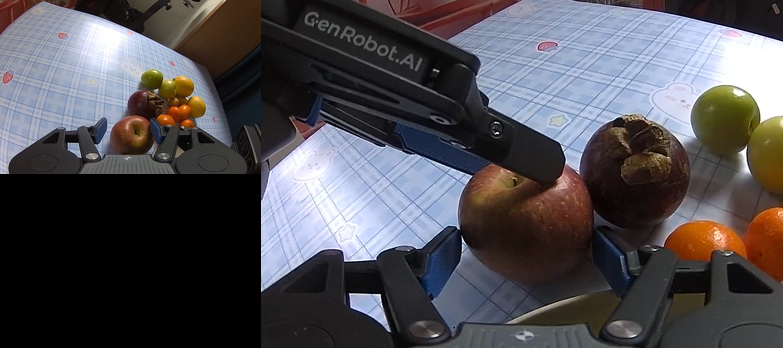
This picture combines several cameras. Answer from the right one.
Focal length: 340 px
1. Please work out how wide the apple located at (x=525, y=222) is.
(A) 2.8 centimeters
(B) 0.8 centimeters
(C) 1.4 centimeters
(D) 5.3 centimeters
D
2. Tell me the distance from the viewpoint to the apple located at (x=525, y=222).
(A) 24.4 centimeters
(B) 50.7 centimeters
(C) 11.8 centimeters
C
